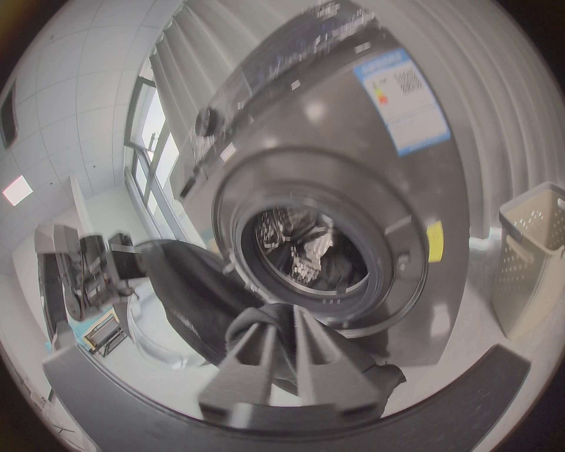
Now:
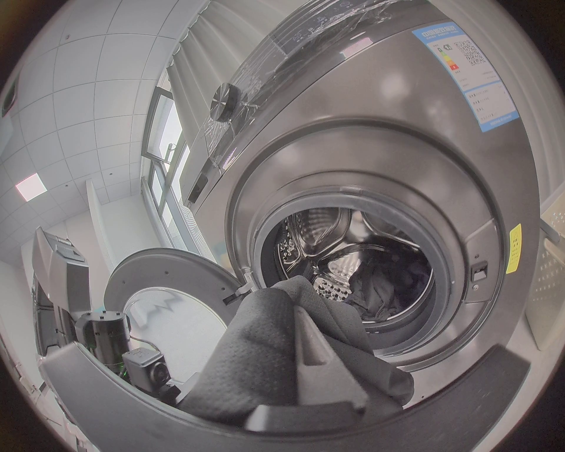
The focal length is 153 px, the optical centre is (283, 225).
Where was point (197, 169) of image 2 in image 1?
[186, 172]
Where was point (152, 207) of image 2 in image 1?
[137, 196]
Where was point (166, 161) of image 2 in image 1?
[149, 150]
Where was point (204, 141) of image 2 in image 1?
[192, 150]
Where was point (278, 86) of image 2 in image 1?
[246, 117]
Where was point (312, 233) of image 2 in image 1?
[289, 219]
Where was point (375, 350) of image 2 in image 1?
[333, 315]
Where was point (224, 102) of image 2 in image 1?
[207, 124]
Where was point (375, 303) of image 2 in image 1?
[335, 277]
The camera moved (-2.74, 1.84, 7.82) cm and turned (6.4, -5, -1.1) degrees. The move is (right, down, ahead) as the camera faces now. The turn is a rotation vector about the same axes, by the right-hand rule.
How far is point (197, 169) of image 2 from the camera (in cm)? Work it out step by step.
Match in image 1: (186, 172)
Lens distortion: too large to triangulate
Depth by eye ≈ 27.2 cm
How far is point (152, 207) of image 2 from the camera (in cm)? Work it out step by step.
Match in image 1: (137, 196)
Lens distortion: too large to triangulate
Depth by eye ≈ 272.2 cm
